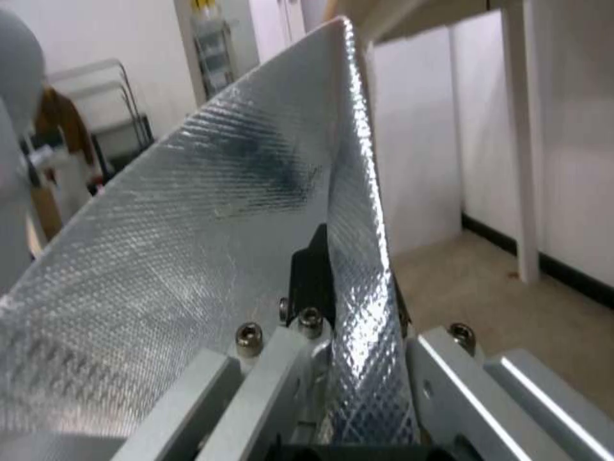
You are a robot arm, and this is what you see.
Prompt: 3.1 metres — is the spot at pixel 454,97 closer than that to the camera? Yes or no?
Response: yes

Prompt: Is the spot at pixel 108,63 or the spot at pixel 436,123 the nearer one? Reply in plain English.
Response: Of the spot at pixel 108,63 and the spot at pixel 436,123, the camera is closer to the spot at pixel 436,123.

Prompt: how far between the spot at pixel 55,48 and the spot at pixel 108,63
(in metres) Reply in plain English.
Response: The distance separating the spot at pixel 55,48 and the spot at pixel 108,63 is roughly 0.41 metres.

Prompt: Estimate depth: the spot at pixel 55,48. (in metres) Reply in plain English.
Response: The range from the camera to the spot at pixel 55,48 is 2.64 metres.

Prompt: Find the distance between the spot at pixel 444,278 and the camera. (in metres) Reply in plain English.
Response: The z-distance from the camera to the spot at pixel 444,278 is 1.18 metres.

Prompt: I want to know how far the spot at pixel 400,212 is from the camera. (in metres) Reply in plain English.
Response: From the viewpoint of this photo, the spot at pixel 400,212 is 1.41 metres away.

Prompt: the depth at the spot at pixel 397,119? (in metres) Reply in plain English.
Response: The photo places the spot at pixel 397,119 at a depth of 1.33 metres.

